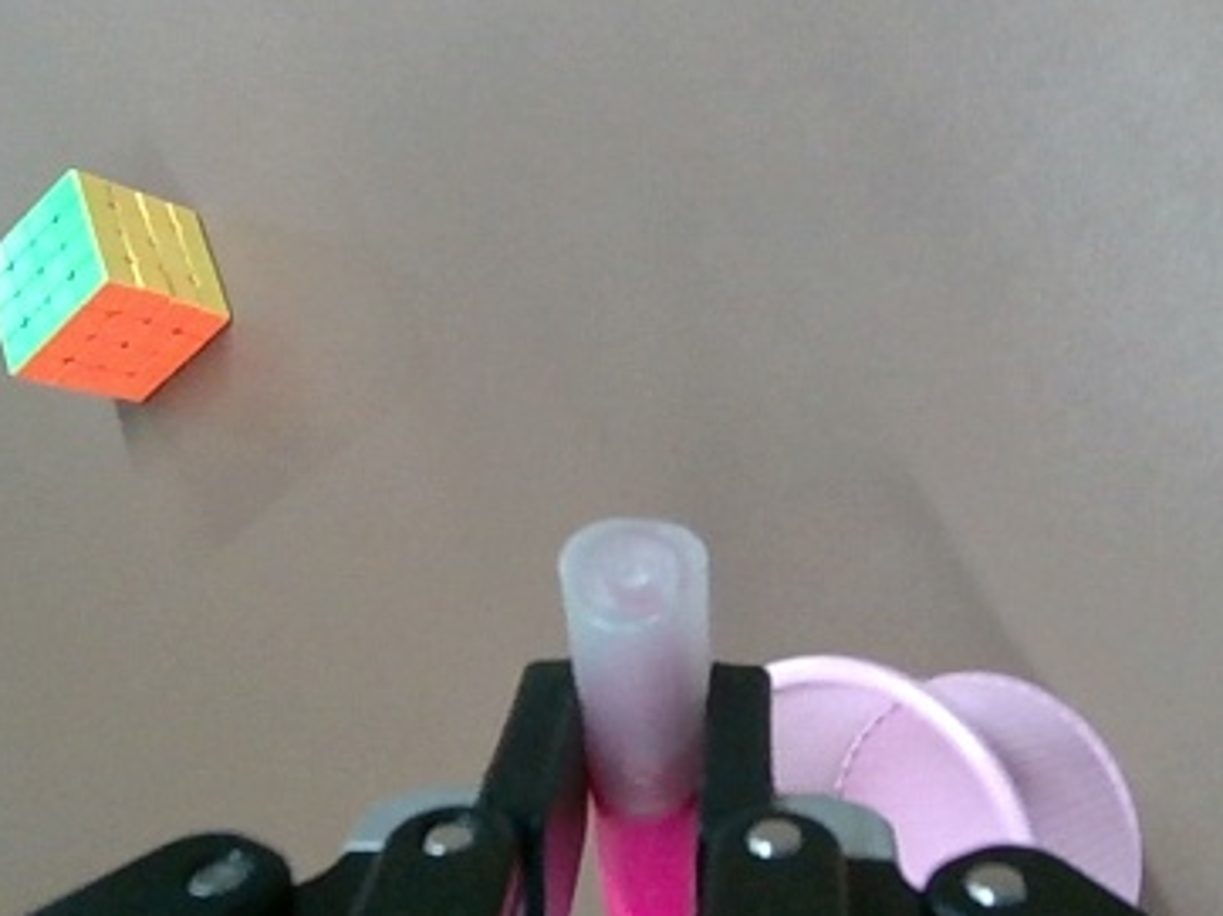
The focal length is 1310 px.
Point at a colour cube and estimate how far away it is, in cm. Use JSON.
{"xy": [103, 285], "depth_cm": 47.8}
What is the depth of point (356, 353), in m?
0.487
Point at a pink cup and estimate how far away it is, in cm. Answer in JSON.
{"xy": [971, 731], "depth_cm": 25.4}
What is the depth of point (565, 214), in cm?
45.4
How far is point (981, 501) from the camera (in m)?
0.358
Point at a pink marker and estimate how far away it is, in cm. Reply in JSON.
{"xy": [640, 914], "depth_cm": 16.2}
